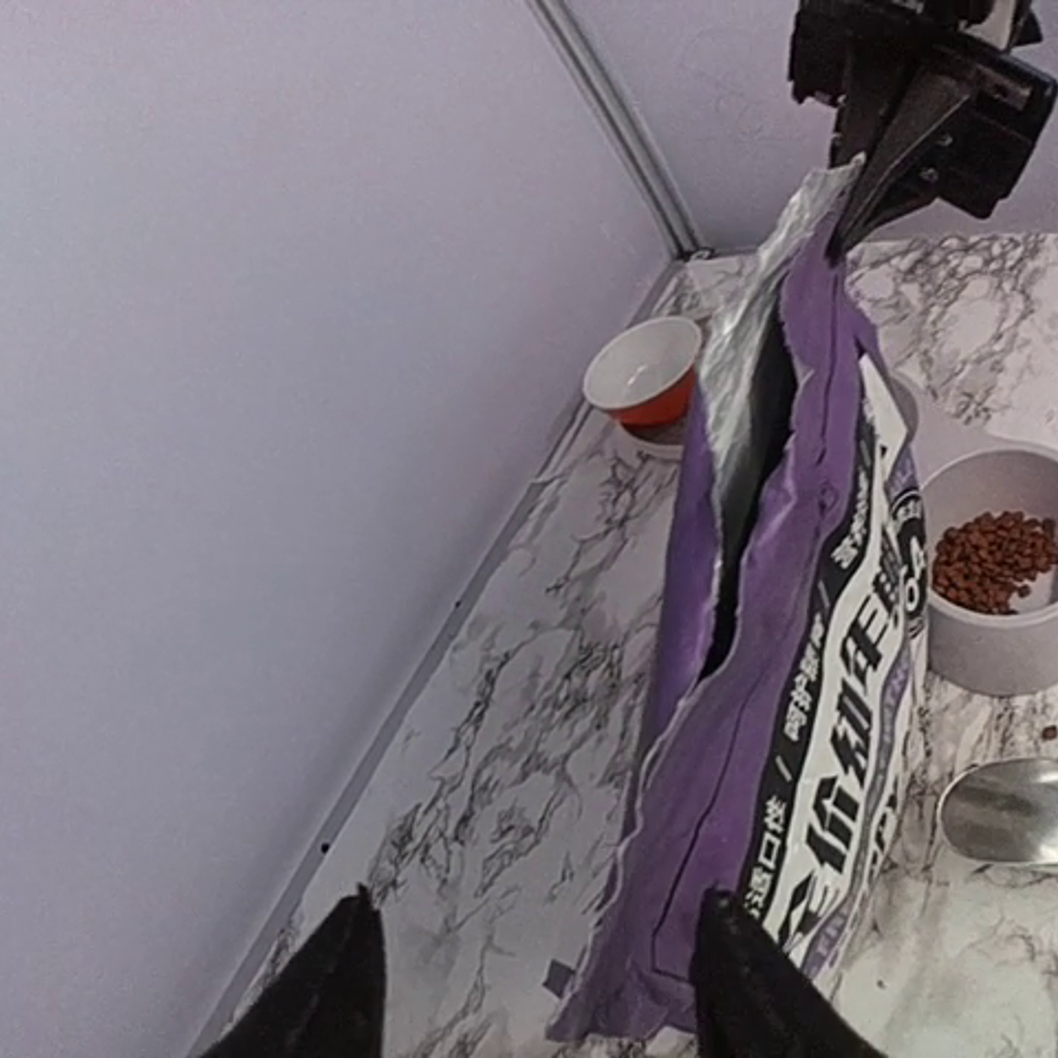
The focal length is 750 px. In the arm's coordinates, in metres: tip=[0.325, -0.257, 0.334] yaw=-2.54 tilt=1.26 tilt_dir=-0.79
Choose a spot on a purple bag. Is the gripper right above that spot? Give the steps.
Purple bag: at (790, 655)
Spot straight below the gripper: (644, 974)
Offset right in the image ≈ 0.035 m
Offset up in the image ≈ 0.073 m
Image right, in the arm's axes = (cos(yaw), sin(yaw)) = (cos(-2.54), sin(-2.54)) = (-0.824, -0.566)
Image up, in the arm's axes = (-sin(yaw), cos(yaw)) = (0.566, -0.824)
Move = offset right · image right + offset up · image up = 0.035 · (-0.824, -0.566) + 0.073 · (0.566, -0.824) = (0.012, -0.080) m
Target = tip + move = (0.325, -0.257) + (0.012, -0.080) = (0.337, -0.337) m
Distance to move = √(0.012² + (-0.080)²) = 0.081 m
Lined up (within 0.02 m)? 0.081 ≥ 0.02, so no
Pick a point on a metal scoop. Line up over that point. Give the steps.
Metal scoop: at (1043, 814)
Spot straight below the gripper: (644, 974)
Offset right in the image ≈ 0.117 m
Offset up in the image ≈ 0.077 m
Image right, in the arm's axes = (cos(yaw), sin(yaw)) = (cos(-2.54), sin(-2.54)) = (-0.824, -0.566)
Image up, in the arm's axes = (-sin(yaw), cos(yaw)) = (0.566, -0.824)
Move = offset right · image right + offset up · image up = 0.117 · (-0.824, -0.566) + 0.077 · (0.566, -0.824) = (-0.053, -0.130) m
Target = tip + move = (0.325, -0.257) + (-0.053, -0.130) = (0.272, -0.387) m
Distance to move = √((-0.053)² + (-0.130)²) = 0.140 m
Lined up before moving (within 0.02 m)? 0.140 ≥ 0.02, so no
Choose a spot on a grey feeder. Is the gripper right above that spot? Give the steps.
Grey feeder: at (975, 472)
Spot straight below the gripper: (644, 974)
Offset right in the image ≈ 0.166 m
Offset up in the image ≈ 0.297 m
Image right, in the arm's axes = (cos(yaw), sin(yaw)) = (cos(-2.54), sin(-2.54)) = (-0.824, -0.566)
Image up, in the arm's axes = (-sin(yaw), cos(yaw)) = (0.566, -0.824)
Move = offset right · image right + offset up · image up = 0.166 · (-0.824, -0.566) + 0.297 · (0.566, -0.824) = (0.031, -0.339) m
Target = tip + move = (0.325, -0.257) + (0.031, -0.339) = (0.356, -0.596) m
Distance to move = √(0.031² + (-0.339)²) = 0.340 m
Lined up (within 0.02 m)? 0.340 ≥ 0.02, so no
